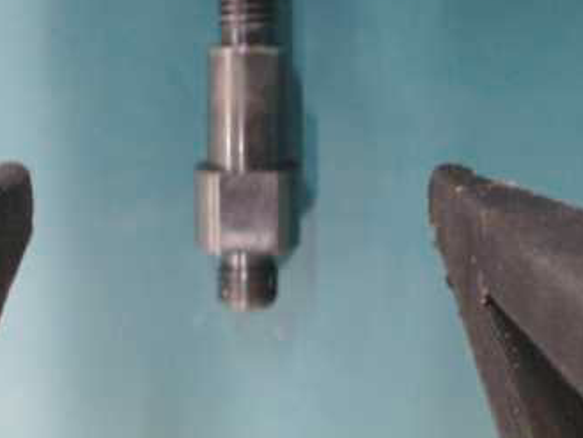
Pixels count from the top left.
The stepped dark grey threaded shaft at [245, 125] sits 20.8 cm from the camera.
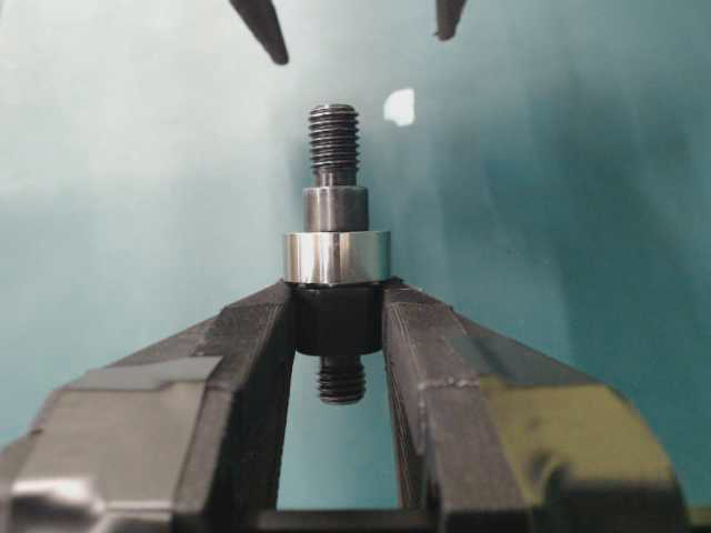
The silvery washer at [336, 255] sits 15.4 cm from the camera.
